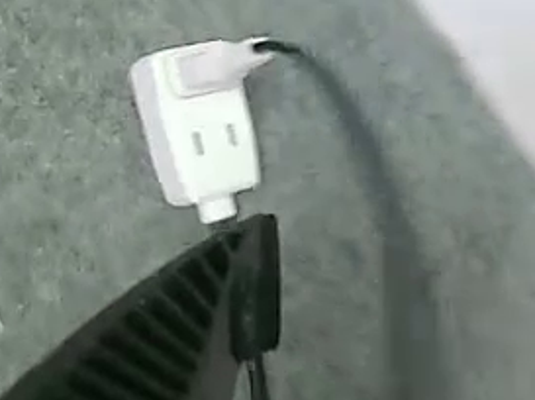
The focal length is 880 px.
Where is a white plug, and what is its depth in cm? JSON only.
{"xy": [187, 87], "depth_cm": 27.7}
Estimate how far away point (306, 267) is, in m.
0.312
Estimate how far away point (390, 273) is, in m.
0.332
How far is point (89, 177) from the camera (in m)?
0.275
